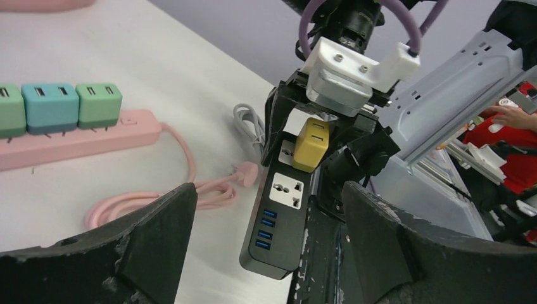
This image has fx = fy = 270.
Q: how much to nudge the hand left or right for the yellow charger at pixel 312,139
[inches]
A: 1.7 inches to the right, more or less.
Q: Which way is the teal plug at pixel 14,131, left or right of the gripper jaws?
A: Left.
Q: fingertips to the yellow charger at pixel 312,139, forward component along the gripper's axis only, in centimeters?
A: 10.2 centimeters along the approach axis.
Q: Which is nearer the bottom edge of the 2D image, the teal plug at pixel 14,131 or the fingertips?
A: The fingertips are closer to the bottom edge than the teal plug at pixel 14,131.
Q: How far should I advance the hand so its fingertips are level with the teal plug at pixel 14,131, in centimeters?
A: 9.6 centimeters more.
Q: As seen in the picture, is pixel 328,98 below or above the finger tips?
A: In the picture, pixel 328,98 is above the finger tips.
